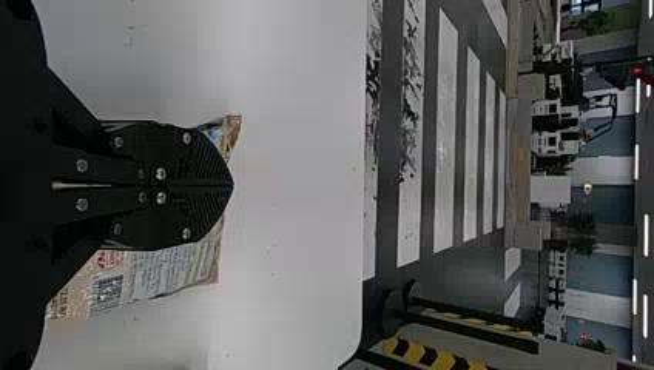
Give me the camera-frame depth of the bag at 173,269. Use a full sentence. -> The range from the camera to the bag at 173,269 is 0.27 m.
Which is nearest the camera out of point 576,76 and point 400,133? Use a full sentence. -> From the camera's viewpoint, the closer of point 576,76 and point 400,133 is point 400,133.
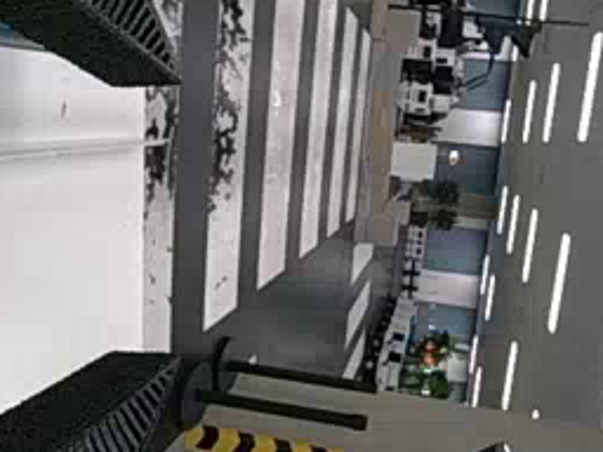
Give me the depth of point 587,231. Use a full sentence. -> The range from the camera to point 587,231 is 5.13 m.
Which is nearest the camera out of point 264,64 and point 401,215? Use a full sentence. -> From the camera's viewpoint, the closer of point 264,64 and point 401,215 is point 264,64.
